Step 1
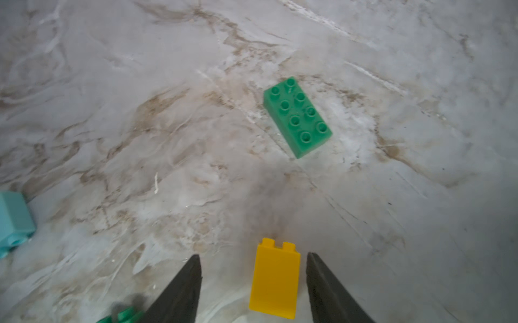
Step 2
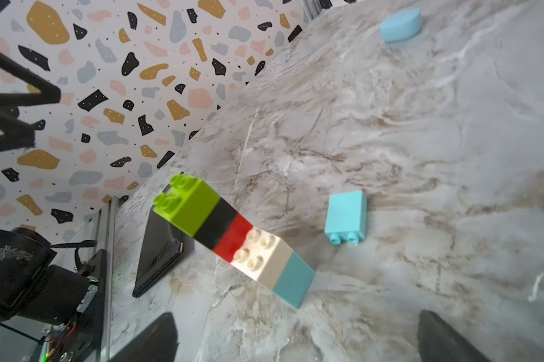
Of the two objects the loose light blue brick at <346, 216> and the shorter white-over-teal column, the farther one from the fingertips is the loose light blue brick.
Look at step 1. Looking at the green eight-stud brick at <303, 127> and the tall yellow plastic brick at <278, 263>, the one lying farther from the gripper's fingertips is the green eight-stud brick.
